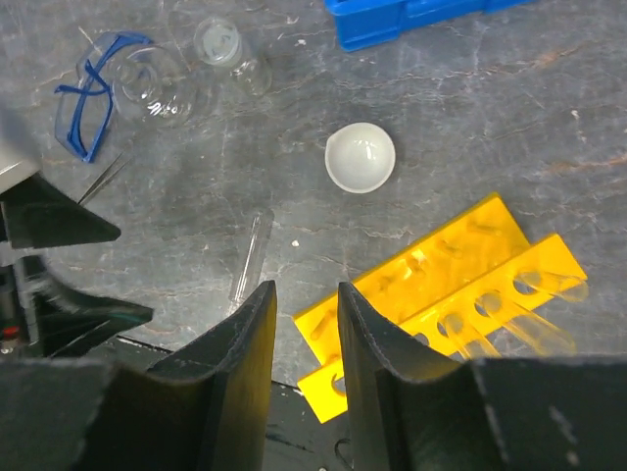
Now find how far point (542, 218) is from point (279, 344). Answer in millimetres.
287 mm

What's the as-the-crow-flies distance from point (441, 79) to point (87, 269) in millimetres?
434 mm

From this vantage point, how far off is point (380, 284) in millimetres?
370 mm

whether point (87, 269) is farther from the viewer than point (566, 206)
yep

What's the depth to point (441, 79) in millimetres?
364 mm

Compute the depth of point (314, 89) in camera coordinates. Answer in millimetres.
385 mm

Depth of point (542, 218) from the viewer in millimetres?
356 mm

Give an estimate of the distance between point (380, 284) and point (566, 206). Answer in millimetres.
186 mm

